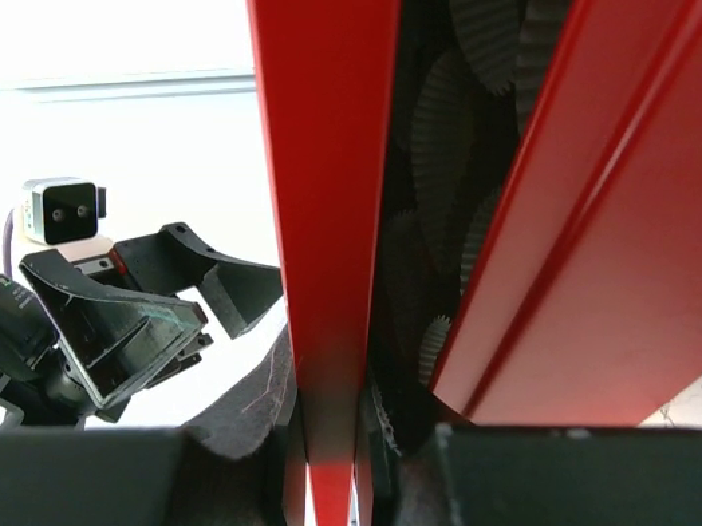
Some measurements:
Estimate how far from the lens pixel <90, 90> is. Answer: 0.721 m from the camera.
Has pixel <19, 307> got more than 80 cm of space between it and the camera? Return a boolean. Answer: False
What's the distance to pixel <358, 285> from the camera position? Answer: The camera is 0.084 m from pixel <358, 285>.
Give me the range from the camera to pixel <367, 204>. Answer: Its depth is about 0.071 m.
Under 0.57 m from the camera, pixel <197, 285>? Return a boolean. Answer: True
